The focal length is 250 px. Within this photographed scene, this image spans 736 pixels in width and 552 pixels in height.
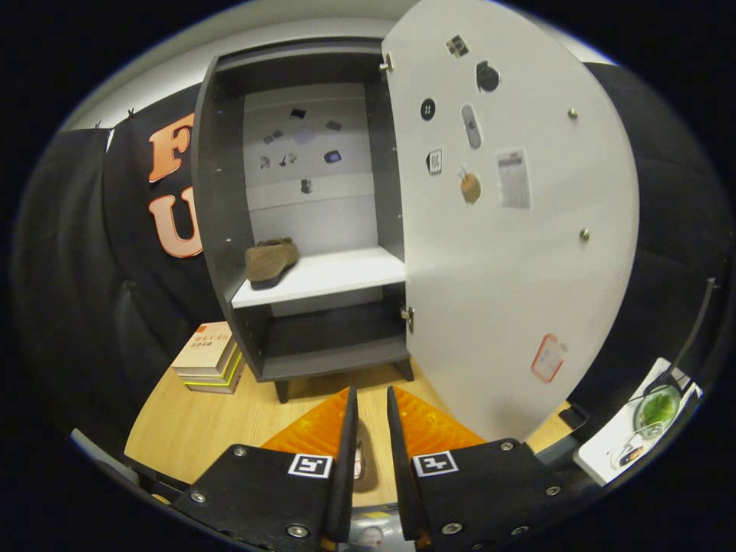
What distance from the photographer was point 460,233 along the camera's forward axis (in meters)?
0.255

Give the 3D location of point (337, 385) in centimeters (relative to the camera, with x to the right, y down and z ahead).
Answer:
(-7.0, 28.5, 51.9)

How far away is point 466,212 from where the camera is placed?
0.768 ft

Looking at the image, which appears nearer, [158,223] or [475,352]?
[475,352]

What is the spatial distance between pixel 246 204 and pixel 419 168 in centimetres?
46.0

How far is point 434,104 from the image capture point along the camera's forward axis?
8.50 inches

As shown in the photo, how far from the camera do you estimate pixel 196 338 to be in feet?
1.879

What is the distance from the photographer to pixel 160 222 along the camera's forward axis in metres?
0.671

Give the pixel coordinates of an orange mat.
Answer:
(430, 425)

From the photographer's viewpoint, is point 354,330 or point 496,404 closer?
point 496,404

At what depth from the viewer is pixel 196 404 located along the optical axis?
441 mm

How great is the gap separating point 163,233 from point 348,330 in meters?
0.794

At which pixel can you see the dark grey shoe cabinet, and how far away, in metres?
[223, 229], 0.395 metres

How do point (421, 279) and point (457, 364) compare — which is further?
point (421, 279)

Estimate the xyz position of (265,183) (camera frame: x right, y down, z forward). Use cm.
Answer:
(-26.7, -27.8, 57.8)

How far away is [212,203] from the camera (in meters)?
0.346

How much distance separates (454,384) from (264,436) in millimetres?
386

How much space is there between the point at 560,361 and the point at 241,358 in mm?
704

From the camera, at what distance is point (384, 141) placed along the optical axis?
47.6cm
